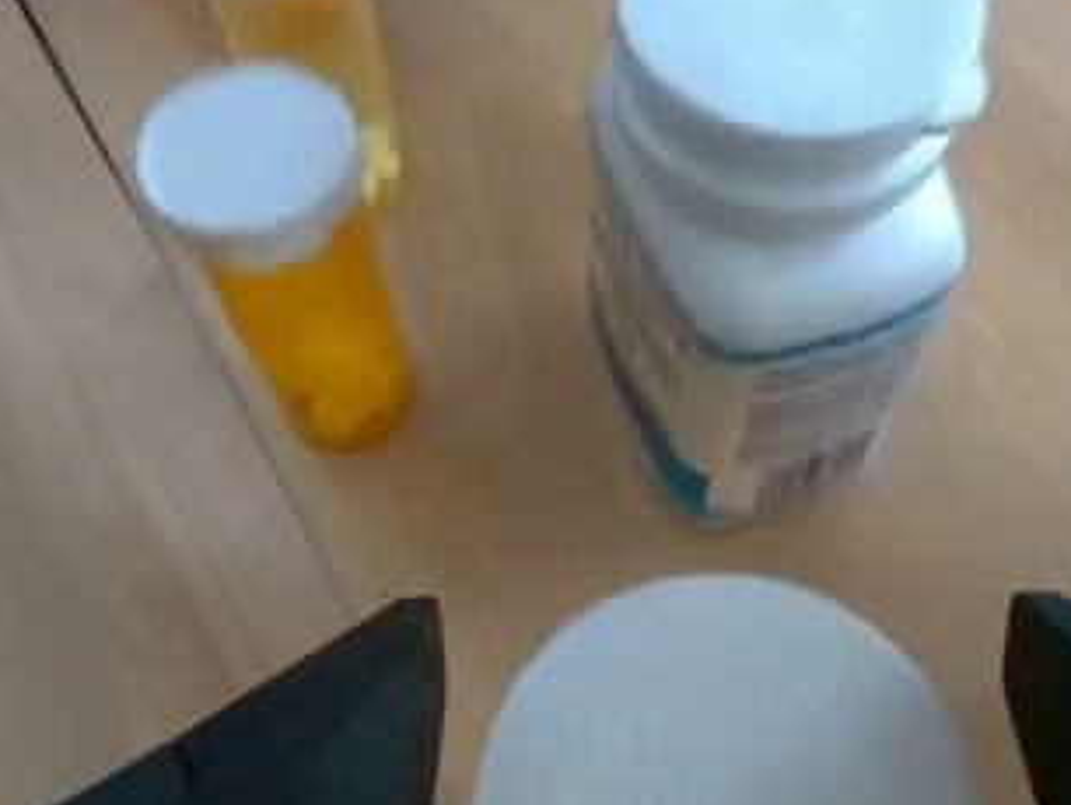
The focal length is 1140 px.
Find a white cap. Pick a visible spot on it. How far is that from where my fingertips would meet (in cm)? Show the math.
Where the fingertips would meet: at (745, 635), depth ≈ 10.9 cm
White cap: at (250, 152), depth ≈ 12.8 cm
Ahead = object depth - fingertip depth = 12.8 - 10.9 = 1.9 cm
Right of the fingertips ≈ -5.4 cm
Down from the fingertips ≈ -5.1 cm
Distance = √(ahead² + right² + down²) = √(1.9² + (-5.4)² + (-5.1)²) = 7.7 cm
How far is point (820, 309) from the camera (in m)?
0.129
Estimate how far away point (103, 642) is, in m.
0.311
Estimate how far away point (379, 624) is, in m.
0.098
